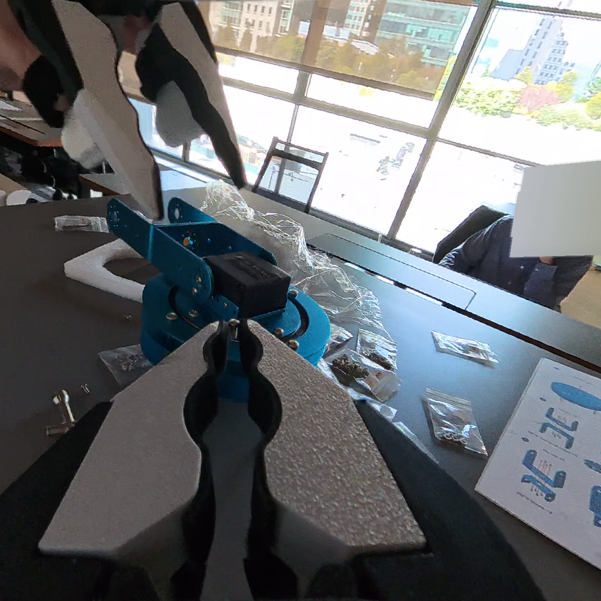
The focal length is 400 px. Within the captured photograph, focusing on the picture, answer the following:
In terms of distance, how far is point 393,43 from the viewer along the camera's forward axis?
3.445m

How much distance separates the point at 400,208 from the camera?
12.151 ft

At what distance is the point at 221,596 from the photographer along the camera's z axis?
0.160 metres

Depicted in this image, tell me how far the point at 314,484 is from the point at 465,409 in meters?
0.321

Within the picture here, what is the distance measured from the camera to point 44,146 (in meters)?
2.212

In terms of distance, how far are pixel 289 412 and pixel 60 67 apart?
193mm

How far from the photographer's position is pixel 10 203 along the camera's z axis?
3.681 ft

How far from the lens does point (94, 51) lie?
0.194 m

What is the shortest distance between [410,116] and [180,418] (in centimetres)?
380.7

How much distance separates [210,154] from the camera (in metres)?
4.454

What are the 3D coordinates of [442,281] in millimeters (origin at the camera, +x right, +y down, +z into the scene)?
(209, -21, 661)

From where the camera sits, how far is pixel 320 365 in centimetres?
34.5

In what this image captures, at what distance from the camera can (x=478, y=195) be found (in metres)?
3.476

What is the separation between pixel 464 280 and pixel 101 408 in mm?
684

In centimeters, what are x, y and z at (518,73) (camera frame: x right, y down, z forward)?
(141.0, -146.8, 320.4)

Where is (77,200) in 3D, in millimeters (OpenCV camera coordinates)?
(-327, -143, 563)
